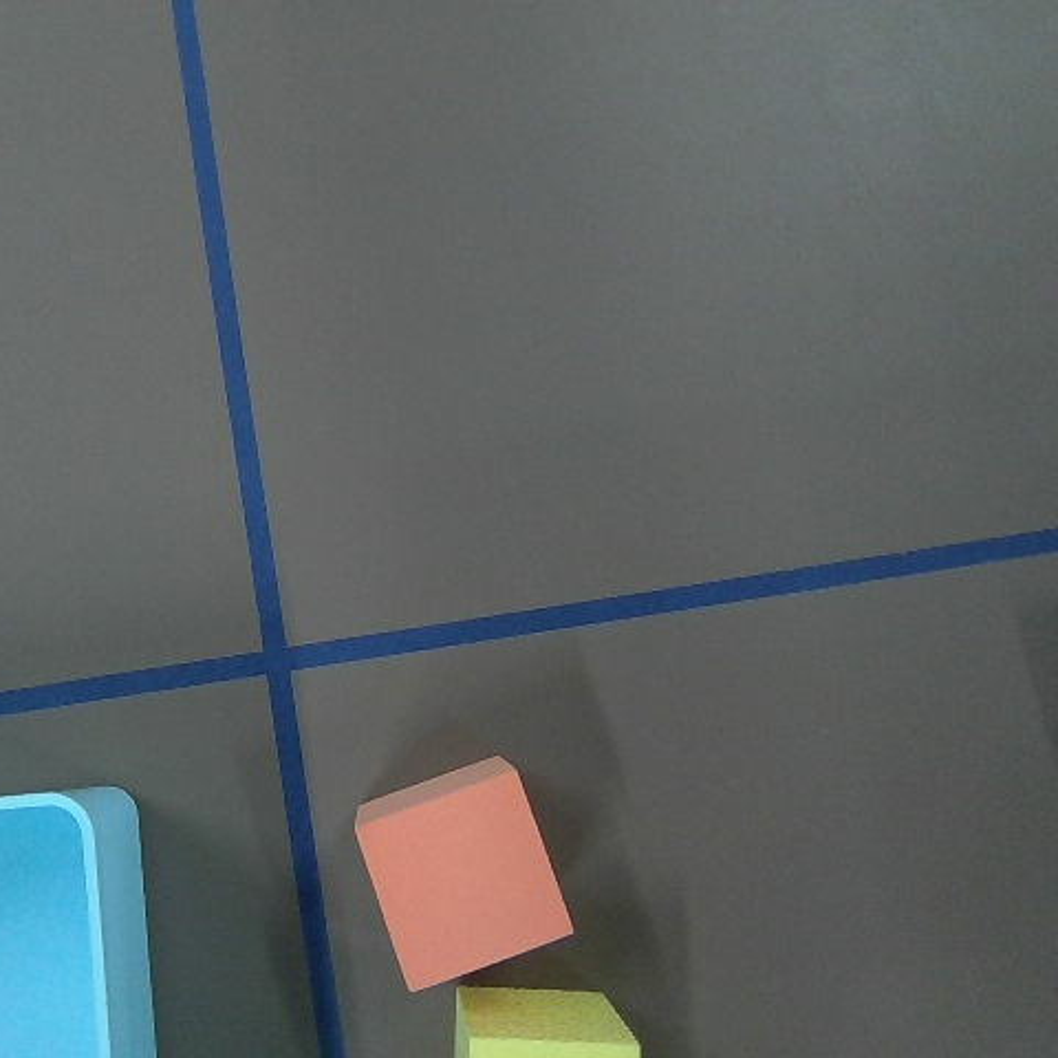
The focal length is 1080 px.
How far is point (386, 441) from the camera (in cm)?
46.1
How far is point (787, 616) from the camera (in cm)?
45.0
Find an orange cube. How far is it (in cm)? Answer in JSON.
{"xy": [452, 847], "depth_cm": 37.8}
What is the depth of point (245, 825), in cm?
43.9
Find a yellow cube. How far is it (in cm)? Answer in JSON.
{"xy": [501, 1023], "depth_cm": 38.7}
